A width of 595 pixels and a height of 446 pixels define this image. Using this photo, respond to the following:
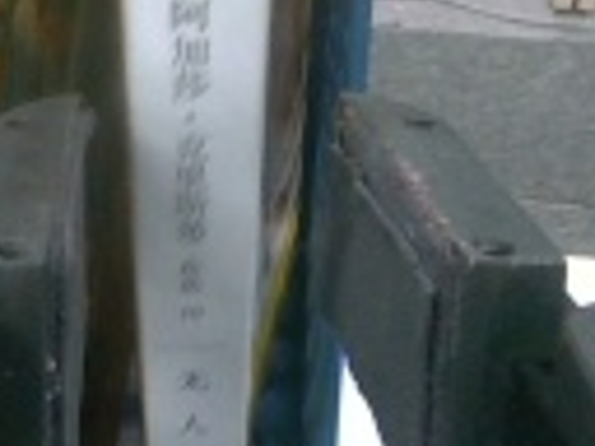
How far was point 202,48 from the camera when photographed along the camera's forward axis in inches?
3.18

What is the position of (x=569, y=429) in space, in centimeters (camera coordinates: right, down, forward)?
(1.7, 1.3, 7.2)

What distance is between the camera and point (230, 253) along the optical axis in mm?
98

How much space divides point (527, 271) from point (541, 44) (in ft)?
5.076

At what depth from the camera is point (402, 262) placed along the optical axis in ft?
0.274

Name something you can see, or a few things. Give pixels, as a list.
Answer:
- thin yellow-spined paperback book (202, 127)

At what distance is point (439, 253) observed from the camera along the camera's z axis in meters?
0.079

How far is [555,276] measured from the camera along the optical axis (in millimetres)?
76

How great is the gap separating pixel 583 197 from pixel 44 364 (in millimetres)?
1318

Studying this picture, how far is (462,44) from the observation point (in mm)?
1551

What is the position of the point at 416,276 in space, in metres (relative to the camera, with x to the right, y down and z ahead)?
(0.009, 0.004, 0.081)

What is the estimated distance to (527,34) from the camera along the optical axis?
1578 millimetres

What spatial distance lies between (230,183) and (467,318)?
0.084 feet

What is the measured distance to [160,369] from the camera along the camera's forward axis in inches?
4.98
